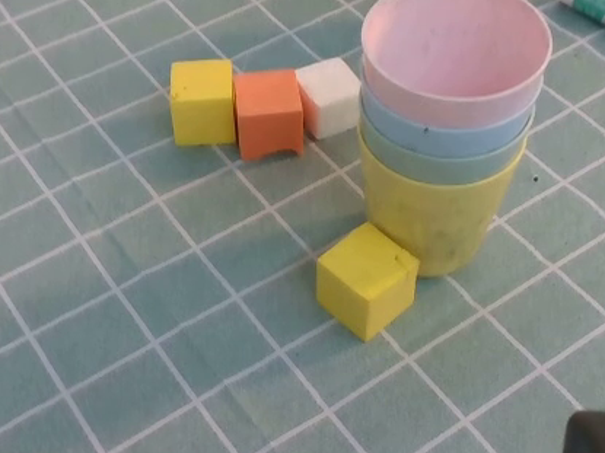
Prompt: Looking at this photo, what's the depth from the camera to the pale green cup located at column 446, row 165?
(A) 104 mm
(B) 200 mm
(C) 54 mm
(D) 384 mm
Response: (D)

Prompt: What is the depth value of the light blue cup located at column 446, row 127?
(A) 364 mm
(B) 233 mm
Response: (A)

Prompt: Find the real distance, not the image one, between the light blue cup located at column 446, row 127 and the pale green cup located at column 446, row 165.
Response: 24 mm

